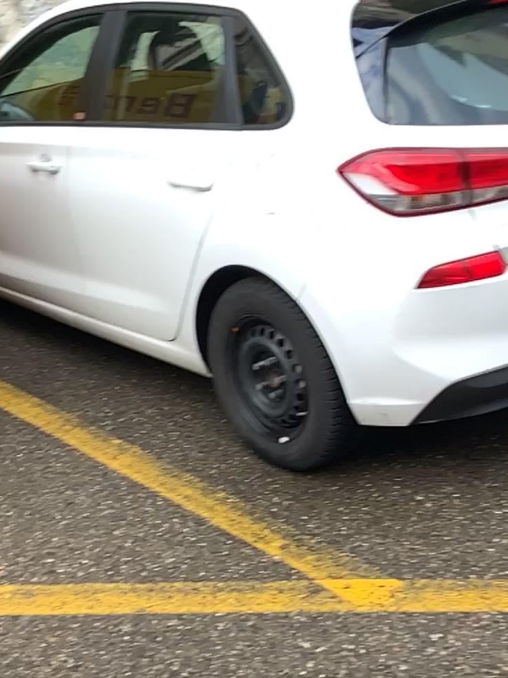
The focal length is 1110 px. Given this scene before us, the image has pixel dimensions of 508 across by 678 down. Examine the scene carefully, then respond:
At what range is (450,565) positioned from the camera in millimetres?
2867

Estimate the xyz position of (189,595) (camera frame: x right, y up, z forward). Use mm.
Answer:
(-166, -665, 2821)

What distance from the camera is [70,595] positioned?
2.86 metres

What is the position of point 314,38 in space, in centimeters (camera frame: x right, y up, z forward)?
(17, 84, 322)

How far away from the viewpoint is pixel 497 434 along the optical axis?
356 centimetres

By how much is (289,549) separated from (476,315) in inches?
32.0

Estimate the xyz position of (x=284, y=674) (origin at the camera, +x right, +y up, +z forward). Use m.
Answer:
(0.07, -0.77, 2.48)

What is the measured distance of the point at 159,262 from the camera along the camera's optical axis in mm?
3710

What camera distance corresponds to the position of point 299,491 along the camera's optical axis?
10.9 feet

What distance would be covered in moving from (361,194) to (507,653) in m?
1.25

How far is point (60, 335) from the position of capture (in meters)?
4.91

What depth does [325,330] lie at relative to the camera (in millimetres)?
3124

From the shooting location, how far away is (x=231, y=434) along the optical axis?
372 cm

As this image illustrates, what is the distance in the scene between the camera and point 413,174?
297 cm
